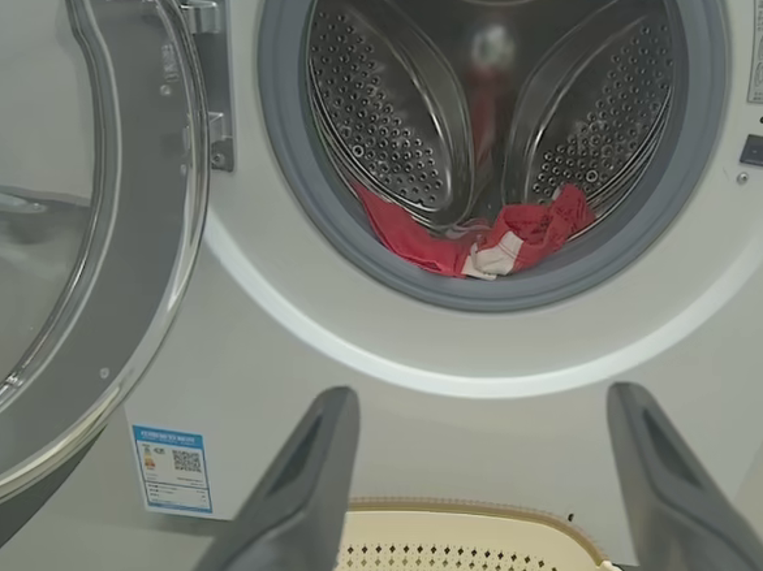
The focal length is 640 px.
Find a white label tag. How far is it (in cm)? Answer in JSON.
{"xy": [173, 458], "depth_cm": 58.1}
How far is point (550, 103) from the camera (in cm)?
75.5
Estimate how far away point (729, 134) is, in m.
0.45
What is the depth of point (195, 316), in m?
0.51
